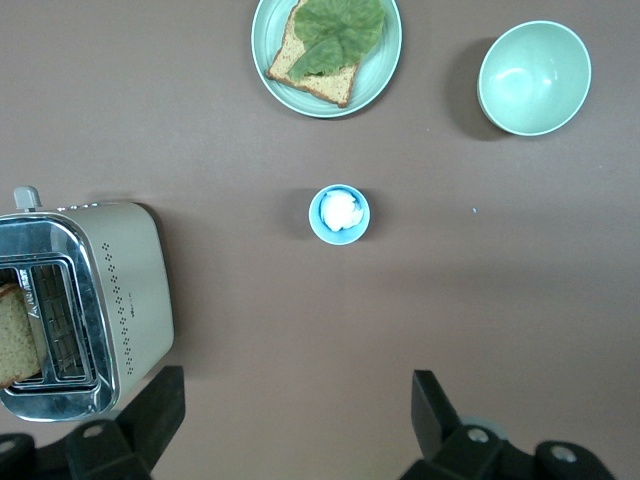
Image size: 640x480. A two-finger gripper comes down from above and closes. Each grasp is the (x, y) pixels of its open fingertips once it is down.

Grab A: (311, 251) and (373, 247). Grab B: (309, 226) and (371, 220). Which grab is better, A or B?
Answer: B

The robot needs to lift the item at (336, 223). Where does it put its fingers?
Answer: [[347, 180], [349, 244]]

